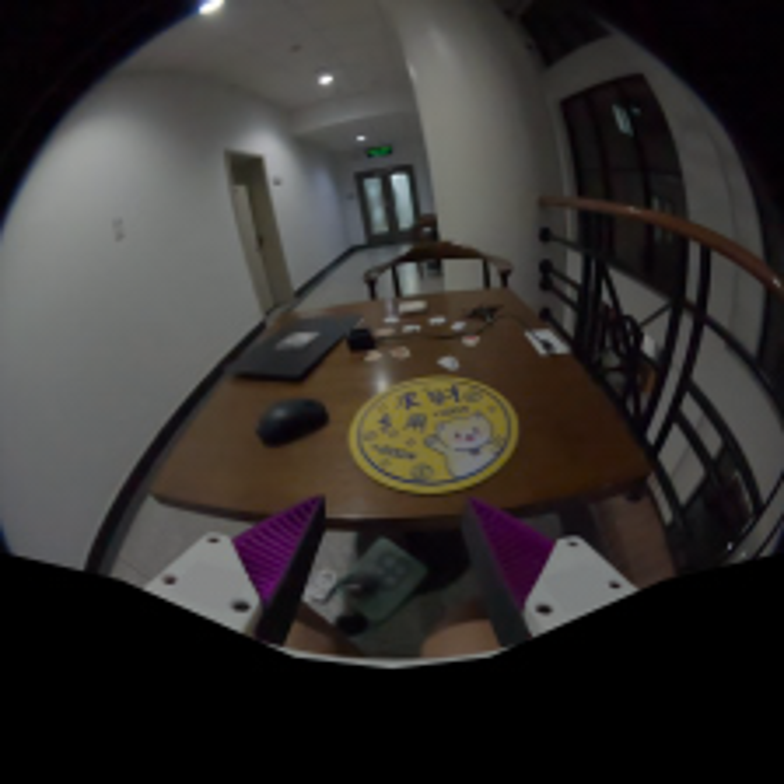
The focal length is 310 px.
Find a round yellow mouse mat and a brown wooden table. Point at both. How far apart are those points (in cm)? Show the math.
Round yellow mouse mat: pixel (428, 435), depth ≈ 38.1 cm
Brown wooden table: pixel (526, 379), depth ≈ 44.9 cm
Offset in the image plane ≈ 18.1 cm
Depth offset = 44.9 - 38.1 = 6.8 cm
Distance = √(offset in the image plane² + depth offset²) = √(18.1² + 6.8²) = 19.3 cm
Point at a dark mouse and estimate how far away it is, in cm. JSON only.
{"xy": [292, 421], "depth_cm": 41.3}
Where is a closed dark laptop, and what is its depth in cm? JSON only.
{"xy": [288, 351], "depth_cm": 64.7}
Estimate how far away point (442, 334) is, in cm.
62.7
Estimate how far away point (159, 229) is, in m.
1.469
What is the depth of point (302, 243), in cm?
416.0
